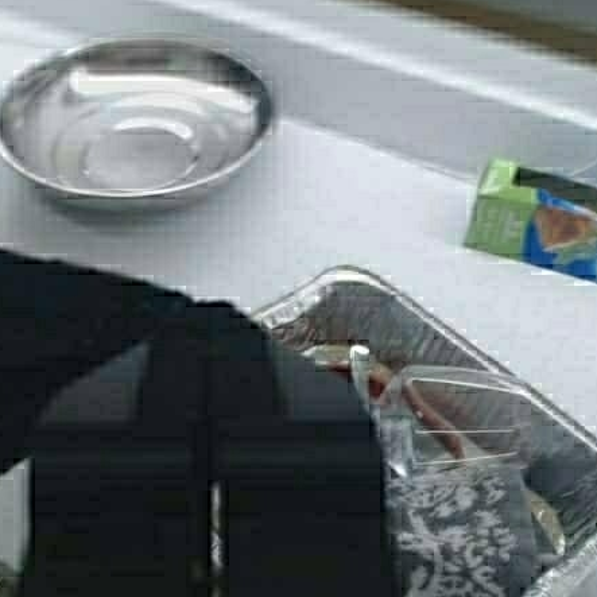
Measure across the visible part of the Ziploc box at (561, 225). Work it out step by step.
Actual size ≈ 7.6 cm
Edge pixels: (551, 268), (573, 180)
Size in pixels = √((573 − 551)² + (268 − 180)²) = 91 px
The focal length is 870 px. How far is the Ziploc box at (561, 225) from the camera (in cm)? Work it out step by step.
Distance from the camera = focal length × actual size / size in pixels = 870 × 7.6 / 91 = 72.7 cm
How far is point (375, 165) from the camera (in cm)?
83.9
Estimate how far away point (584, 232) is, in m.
0.694
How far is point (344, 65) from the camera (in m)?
0.801
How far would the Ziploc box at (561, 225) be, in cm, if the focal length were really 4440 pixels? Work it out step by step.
Distance from the camera = focal length × actual size / size in pixels = 4440 × 7.6 / 91 = 370.8 cm
